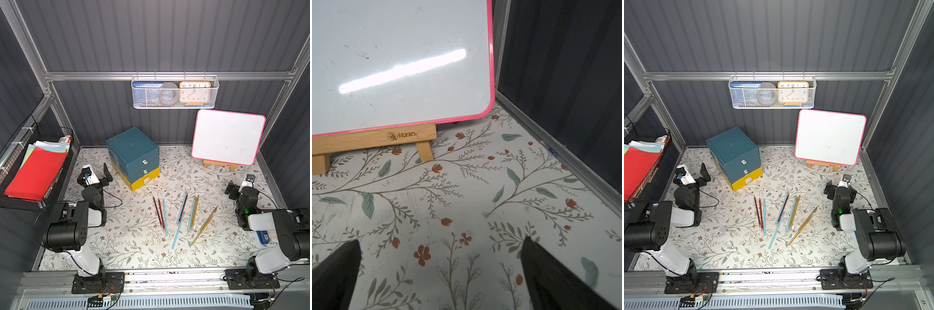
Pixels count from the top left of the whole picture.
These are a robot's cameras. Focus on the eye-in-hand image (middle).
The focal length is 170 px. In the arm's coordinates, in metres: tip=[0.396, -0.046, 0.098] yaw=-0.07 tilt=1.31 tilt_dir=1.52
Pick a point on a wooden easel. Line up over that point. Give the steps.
Wooden easel: at (351, 143)
Where the gripper would land: (448, 291)
Error right in the image ≈ -0.121 m
Error up in the image ≈ 0.135 m
Image right, in the arm's axes = (cos(yaw), sin(yaw)) = (cos(-0.07), sin(-0.07)) = (0.998, -0.070)
Image up, in the arm's axes = (-sin(yaw), cos(yaw)) = (0.070, 0.998)
Move = error right × image right + error up × image up = -0.121 × (0.998, -0.070) + 0.135 × (0.070, 0.998) = (-0.111, 0.143) m
Target = tip + move = (0.396, -0.046) + (-0.111, 0.143) = (0.285, 0.097) m
Length of the move = √((-0.111)² + 0.143²) = 0.181 m
Lined up to begin with (within 0.02 m)? 0.181 ≥ 0.02, so no
